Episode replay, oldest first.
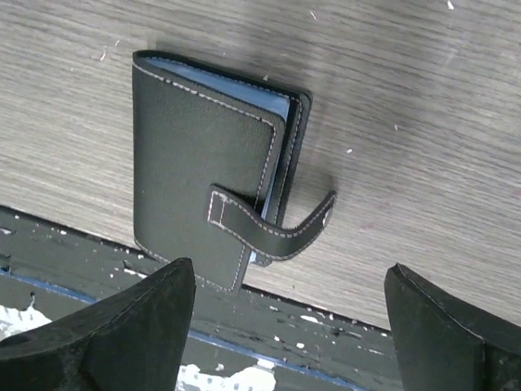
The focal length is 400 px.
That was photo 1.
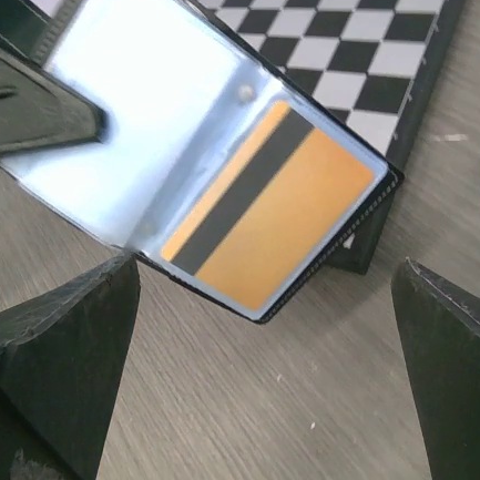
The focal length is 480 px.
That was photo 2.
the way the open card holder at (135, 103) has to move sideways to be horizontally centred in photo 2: right.
